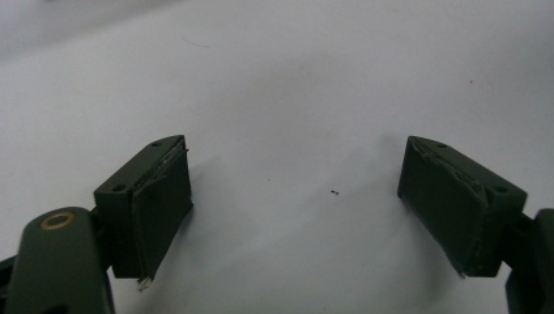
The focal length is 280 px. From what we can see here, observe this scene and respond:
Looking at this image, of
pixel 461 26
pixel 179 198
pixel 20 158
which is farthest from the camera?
pixel 461 26

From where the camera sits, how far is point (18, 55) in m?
0.13

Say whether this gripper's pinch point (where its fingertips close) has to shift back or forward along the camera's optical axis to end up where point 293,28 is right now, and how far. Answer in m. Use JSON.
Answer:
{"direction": "forward", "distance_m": 0.029}

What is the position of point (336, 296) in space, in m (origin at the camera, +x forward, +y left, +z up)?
(0.088, -0.019, -0.044)

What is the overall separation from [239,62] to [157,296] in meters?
0.10

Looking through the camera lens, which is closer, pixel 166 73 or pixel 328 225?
pixel 328 225

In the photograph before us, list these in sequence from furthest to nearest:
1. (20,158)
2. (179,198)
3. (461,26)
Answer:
(461,26)
(20,158)
(179,198)

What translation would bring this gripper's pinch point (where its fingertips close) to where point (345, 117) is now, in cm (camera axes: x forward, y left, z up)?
(0.6, -1.9, 2.3)

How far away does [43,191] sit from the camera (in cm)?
10.1

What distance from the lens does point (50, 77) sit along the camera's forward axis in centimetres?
12.4

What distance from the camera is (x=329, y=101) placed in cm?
12.2

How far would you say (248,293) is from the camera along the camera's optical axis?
88mm

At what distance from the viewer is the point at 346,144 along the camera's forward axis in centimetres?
11.2

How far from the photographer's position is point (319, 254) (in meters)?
0.09

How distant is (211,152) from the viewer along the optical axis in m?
0.11

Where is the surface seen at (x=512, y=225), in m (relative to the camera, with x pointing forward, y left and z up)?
(0.064, -0.054, -0.016)

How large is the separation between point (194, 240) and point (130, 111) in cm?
6.1

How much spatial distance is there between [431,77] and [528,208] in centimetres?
6.4

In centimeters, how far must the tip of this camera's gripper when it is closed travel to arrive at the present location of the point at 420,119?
5.5

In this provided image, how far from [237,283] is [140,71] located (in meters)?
0.10

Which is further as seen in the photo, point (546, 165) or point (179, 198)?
point (546, 165)

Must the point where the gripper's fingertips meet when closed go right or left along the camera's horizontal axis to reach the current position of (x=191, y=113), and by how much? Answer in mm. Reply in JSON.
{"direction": "left", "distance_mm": 46}

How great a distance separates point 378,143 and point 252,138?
0.05 meters

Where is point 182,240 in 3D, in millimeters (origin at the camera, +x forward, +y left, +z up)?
(95, 31, -28)

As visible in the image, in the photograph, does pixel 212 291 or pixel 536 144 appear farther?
pixel 536 144

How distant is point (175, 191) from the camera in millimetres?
80

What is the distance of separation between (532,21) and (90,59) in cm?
22.1
